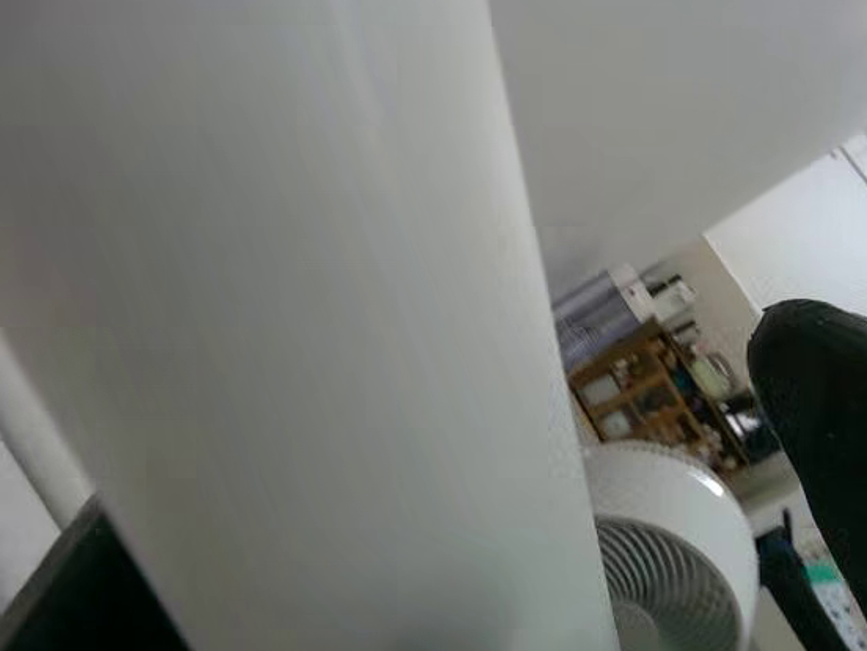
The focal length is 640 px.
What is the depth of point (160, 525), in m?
0.063
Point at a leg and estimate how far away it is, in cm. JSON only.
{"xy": [296, 286], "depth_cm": 5.5}
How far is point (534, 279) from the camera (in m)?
0.073
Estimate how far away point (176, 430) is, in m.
0.058
